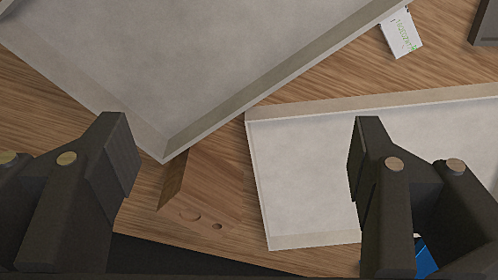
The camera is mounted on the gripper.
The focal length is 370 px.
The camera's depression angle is 50°.
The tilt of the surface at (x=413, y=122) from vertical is 90°.
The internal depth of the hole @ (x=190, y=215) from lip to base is 4mm.
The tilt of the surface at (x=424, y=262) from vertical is 62°.
